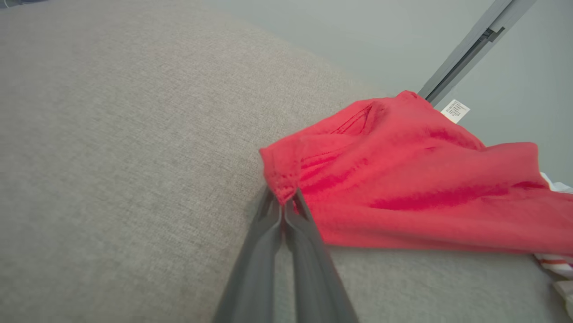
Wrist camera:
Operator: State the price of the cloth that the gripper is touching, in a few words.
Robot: Can't tell from the photo.
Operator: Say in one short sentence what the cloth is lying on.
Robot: The cloth is lying on a grey, speckled surface.
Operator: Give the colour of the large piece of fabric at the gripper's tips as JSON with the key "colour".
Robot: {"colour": "red"}
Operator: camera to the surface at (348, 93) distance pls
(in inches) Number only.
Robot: 10.0
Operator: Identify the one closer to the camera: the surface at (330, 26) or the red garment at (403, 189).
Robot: red garment at (403, 189)
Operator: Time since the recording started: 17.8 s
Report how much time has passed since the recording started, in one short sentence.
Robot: 17.8 s have passed since the recording started.
